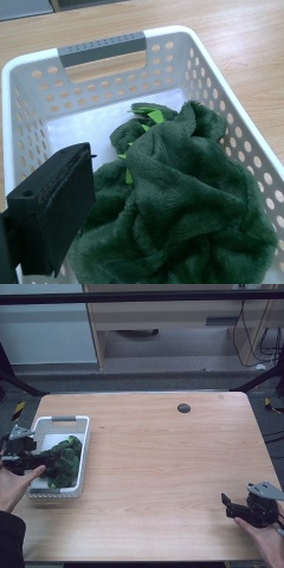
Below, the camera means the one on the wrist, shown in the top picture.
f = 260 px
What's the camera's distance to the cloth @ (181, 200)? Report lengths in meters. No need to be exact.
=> Its depth is about 0.15 meters.
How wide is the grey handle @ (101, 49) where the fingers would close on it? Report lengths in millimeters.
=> My estimate is 17 millimeters.
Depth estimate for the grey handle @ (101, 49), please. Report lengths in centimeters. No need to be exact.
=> 23 centimeters.
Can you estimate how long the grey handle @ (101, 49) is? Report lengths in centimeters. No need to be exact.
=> 8 centimeters or so.
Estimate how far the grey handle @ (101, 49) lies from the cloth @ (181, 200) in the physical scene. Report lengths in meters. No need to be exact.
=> About 0.16 meters apart.
